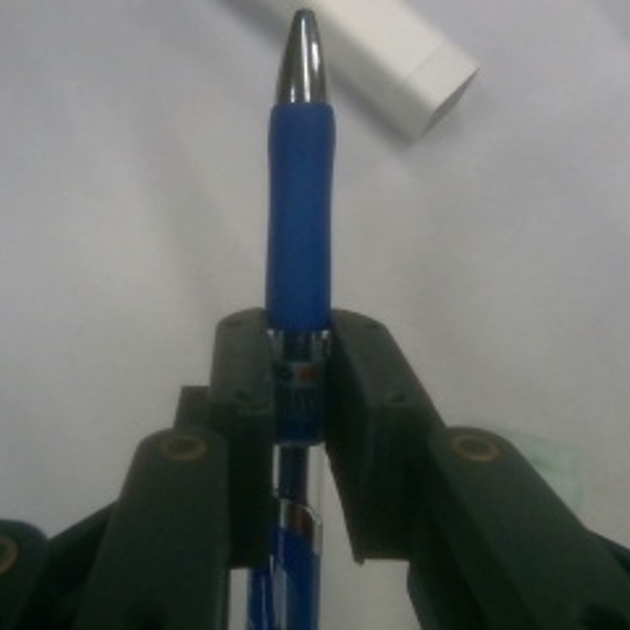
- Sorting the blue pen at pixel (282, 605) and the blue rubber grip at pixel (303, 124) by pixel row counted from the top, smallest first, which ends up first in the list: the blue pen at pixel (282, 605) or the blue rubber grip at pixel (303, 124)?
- The blue rubber grip
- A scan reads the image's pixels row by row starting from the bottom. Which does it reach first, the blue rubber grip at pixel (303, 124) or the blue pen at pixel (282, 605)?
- The blue pen
